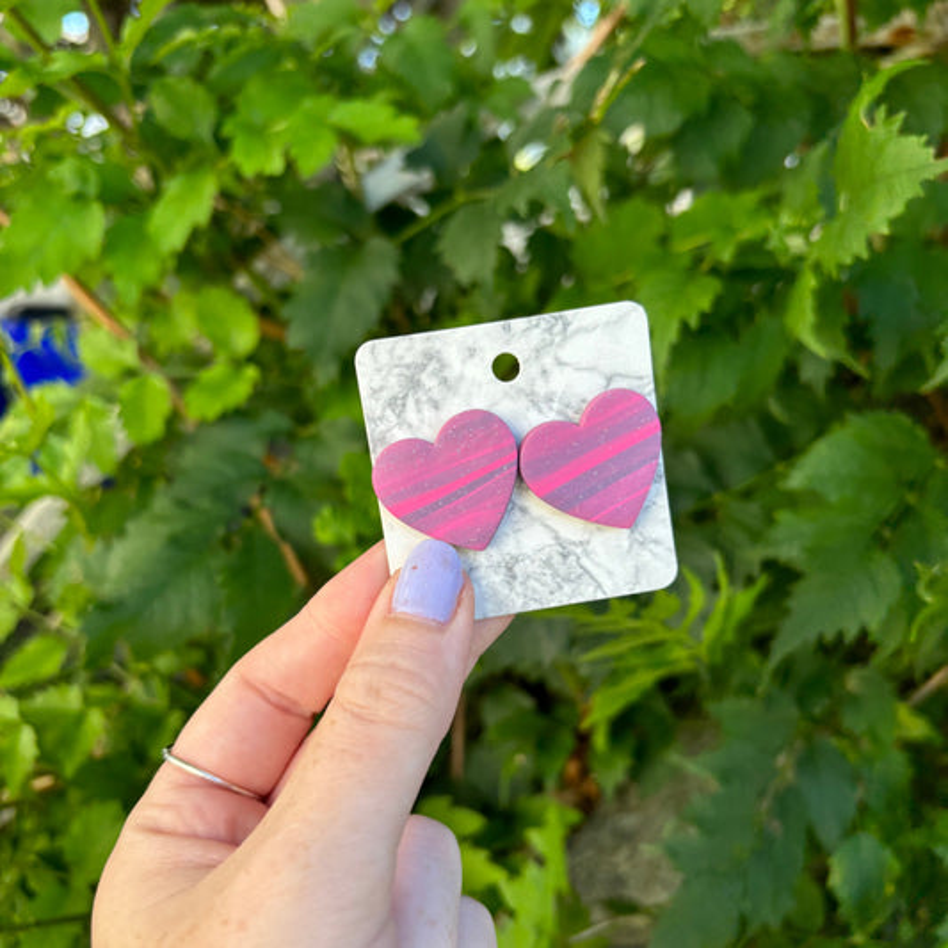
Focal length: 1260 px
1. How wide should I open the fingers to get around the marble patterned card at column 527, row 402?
I'd put it at 0.053 m.
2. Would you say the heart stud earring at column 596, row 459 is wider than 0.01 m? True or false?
true
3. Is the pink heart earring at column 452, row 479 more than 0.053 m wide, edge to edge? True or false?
false
